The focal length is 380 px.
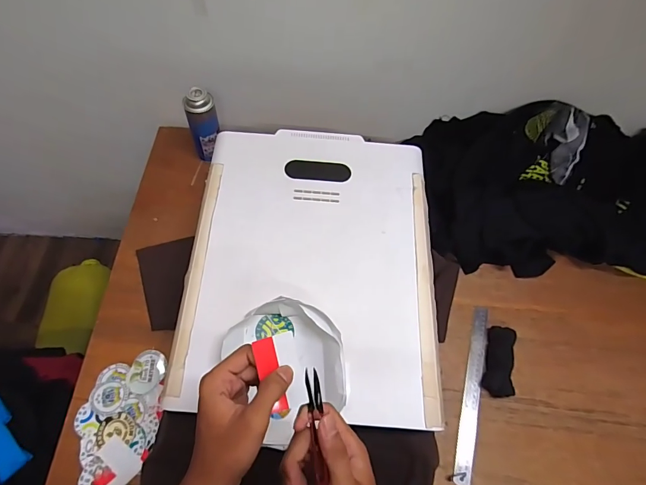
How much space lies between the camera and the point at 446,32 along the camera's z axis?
2.889 ft

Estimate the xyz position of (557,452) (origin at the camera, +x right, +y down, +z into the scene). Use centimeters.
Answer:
(41.6, 37.4, 69.8)

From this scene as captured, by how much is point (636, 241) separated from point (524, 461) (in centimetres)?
53.9

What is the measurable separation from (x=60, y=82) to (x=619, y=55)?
75.68 inches

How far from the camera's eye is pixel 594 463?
69.3 centimetres

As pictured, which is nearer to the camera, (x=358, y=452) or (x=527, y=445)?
(x=358, y=452)

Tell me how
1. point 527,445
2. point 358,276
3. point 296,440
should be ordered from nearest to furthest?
point 296,440 → point 358,276 → point 527,445

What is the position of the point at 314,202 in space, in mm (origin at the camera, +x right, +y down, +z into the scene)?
(-16, -71, 678)

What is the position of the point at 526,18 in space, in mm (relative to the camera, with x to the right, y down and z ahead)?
(431, -478, 833)

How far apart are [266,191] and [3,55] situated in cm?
147.9

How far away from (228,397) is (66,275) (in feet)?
4.344

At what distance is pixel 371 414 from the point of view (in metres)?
0.536

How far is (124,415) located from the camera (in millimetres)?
629

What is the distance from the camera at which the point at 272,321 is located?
0.576 m

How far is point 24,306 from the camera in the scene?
1.492 m

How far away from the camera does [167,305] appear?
2.380 ft

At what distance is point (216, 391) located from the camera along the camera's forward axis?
33.4cm

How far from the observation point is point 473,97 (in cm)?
93.5

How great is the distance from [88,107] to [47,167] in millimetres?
327

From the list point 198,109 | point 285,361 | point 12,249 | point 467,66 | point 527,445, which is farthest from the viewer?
point 12,249

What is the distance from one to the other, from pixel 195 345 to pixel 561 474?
670mm

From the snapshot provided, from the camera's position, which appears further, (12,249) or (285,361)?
(12,249)

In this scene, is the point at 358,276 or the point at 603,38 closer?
the point at 358,276
